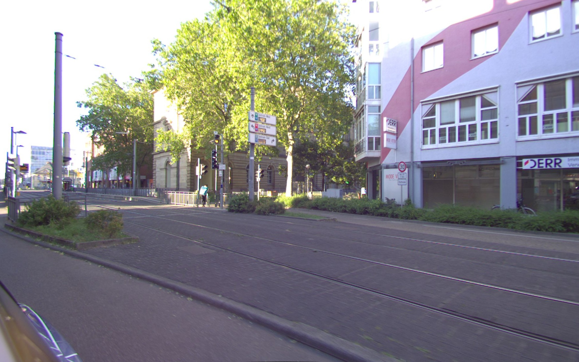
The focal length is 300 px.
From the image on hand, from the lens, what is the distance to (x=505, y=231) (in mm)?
12317

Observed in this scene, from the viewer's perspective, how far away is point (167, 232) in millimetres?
10022

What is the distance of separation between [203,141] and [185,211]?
13.7 metres

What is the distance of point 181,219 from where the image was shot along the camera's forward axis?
48.0 feet

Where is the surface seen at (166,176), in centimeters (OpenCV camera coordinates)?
(-1672, -52, 4238)

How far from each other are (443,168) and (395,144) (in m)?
3.71

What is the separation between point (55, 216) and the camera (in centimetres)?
974

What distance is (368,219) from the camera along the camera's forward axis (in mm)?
17592

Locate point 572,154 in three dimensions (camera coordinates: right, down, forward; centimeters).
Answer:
(1198, -105, 1256)

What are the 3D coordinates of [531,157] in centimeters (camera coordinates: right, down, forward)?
(1107, -98, 1349)

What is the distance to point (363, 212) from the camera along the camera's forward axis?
17815 mm

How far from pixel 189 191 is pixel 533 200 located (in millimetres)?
32847

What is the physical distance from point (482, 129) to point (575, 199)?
26.7 feet

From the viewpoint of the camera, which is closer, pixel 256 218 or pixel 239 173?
pixel 256 218

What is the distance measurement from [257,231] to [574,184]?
1924 centimetres

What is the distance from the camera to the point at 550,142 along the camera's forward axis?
514 inches

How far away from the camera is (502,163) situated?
14.3 meters

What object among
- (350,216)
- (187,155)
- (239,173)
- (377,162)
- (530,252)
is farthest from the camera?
(239,173)

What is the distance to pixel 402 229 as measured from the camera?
1329cm

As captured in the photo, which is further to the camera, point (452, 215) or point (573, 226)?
point (452, 215)

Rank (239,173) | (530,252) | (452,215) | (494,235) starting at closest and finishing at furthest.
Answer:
(530,252), (494,235), (452,215), (239,173)

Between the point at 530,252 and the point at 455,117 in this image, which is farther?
the point at 455,117

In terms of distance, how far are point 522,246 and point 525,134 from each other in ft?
24.8
